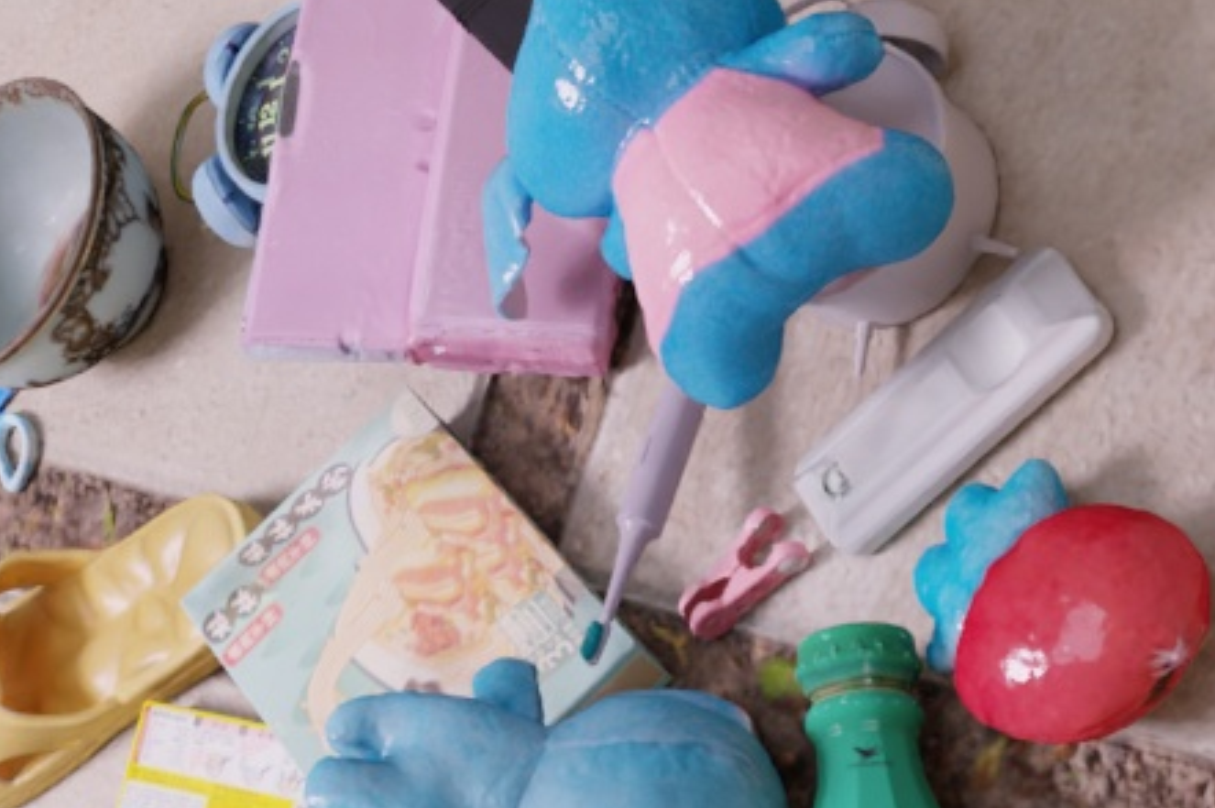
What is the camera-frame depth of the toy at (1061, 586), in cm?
88.0
